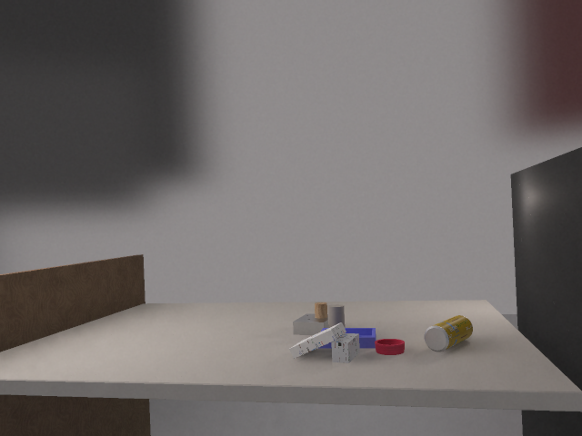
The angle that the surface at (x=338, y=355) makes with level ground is 90 degrees.
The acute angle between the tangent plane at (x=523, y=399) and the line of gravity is 0 degrees.
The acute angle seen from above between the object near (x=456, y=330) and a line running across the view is 50 degrees.
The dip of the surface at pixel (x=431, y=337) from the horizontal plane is 90 degrees.
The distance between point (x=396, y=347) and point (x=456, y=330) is 13.8 cm.
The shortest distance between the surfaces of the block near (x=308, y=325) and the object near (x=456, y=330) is 26.1 cm.
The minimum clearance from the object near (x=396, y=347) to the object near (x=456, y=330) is 4.1 cm.
